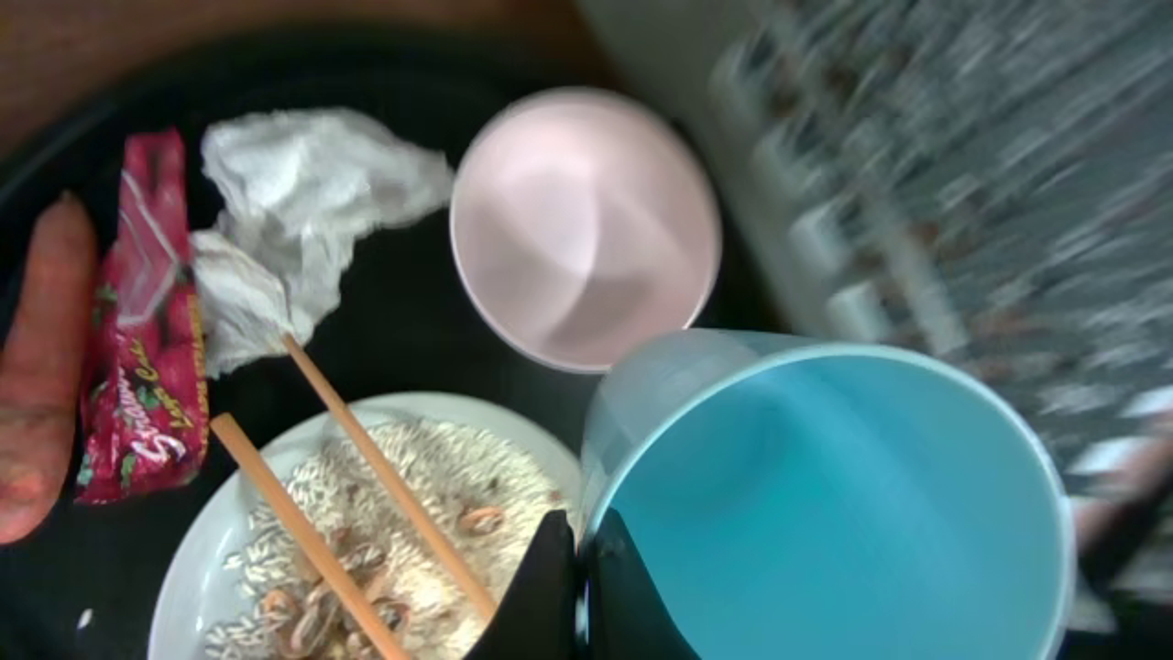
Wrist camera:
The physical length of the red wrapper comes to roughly 5 inches.
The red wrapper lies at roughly 9 inches from the camera.
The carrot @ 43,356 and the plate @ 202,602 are 4 inches apart.
